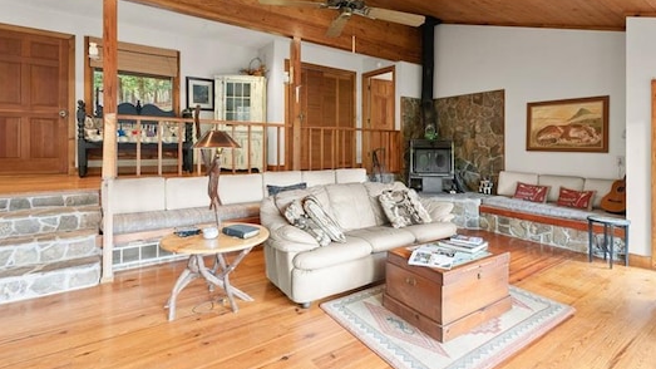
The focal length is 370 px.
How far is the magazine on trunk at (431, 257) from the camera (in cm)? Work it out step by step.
Edges: (410, 254), (454, 259)
Physical span ≈ 31.6 cm
Apparent span = √((454 − 410)² + (259 − 254)²) = 44 px
Depth = focal length × physical span / apparent span = 370 × 31.6 / 44 = 265.7 cm
